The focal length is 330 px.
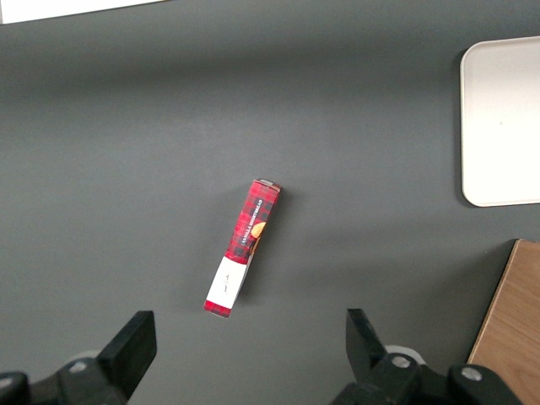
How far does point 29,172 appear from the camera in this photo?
56.2 centimetres

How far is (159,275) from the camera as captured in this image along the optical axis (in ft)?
1.892

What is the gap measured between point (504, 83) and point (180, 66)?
51.9 cm

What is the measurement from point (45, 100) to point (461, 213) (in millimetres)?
721

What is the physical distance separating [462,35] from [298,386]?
65.4cm

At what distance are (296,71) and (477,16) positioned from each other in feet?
0.958

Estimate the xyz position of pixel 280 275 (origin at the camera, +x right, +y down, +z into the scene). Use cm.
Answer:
(1.4, 11.9, 56.8)

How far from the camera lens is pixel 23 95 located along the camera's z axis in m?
0.546

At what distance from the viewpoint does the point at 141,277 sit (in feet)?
1.896

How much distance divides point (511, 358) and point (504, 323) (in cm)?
5.0

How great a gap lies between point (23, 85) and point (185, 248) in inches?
15.04

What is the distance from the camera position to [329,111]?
0.532m

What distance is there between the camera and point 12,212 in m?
0.571

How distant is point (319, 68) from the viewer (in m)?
0.524

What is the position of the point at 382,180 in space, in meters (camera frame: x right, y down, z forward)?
(0.183, -0.044, 0.541)

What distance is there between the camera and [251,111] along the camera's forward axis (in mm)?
536

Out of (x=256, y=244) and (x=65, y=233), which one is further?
(x=65, y=233)

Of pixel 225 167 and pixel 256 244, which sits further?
pixel 225 167

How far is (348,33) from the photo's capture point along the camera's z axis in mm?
515

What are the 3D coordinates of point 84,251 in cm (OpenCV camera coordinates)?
(-33.1, 7.8, 57.4)
